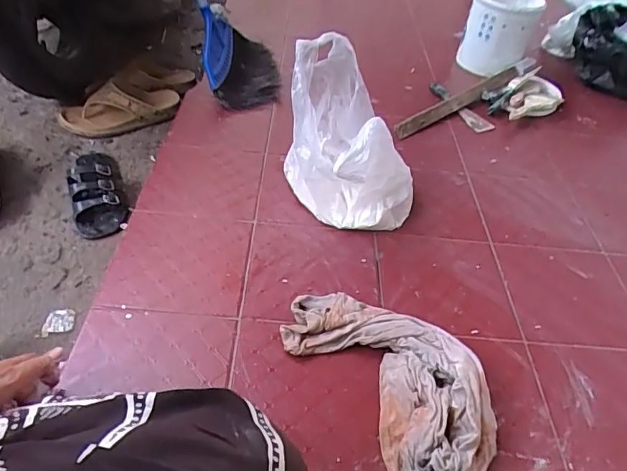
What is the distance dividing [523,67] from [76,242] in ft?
3.79

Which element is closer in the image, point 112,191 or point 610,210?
point 112,191

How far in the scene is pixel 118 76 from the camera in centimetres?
105.3

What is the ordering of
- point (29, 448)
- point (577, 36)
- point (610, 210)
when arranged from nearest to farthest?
point (29, 448)
point (610, 210)
point (577, 36)

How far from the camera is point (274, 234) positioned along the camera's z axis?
81.2cm

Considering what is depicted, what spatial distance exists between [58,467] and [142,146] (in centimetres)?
69.9

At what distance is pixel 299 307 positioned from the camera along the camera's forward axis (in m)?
0.69

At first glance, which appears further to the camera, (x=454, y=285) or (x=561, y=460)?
(x=454, y=285)

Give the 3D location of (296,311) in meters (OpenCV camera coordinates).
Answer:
(-0.023, 0.103, 0.676)

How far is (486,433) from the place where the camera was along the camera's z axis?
0.57m

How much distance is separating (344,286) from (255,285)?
0.13 meters

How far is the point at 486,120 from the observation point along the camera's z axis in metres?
1.15

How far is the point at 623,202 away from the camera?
3.115ft

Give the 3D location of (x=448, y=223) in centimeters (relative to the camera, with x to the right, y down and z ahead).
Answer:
(23.9, -2.1, 88.2)

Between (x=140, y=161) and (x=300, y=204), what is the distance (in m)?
0.32

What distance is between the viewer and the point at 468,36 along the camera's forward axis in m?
1.37

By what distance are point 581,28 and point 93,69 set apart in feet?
4.06

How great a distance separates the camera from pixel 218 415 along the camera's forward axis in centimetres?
45.1

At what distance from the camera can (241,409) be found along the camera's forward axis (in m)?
0.47

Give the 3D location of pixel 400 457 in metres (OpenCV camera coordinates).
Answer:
(0.097, 0.246, 0.555)

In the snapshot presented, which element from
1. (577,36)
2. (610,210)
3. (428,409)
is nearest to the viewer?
(428,409)

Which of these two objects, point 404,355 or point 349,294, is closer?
point 404,355

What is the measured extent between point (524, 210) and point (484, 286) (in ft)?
0.79
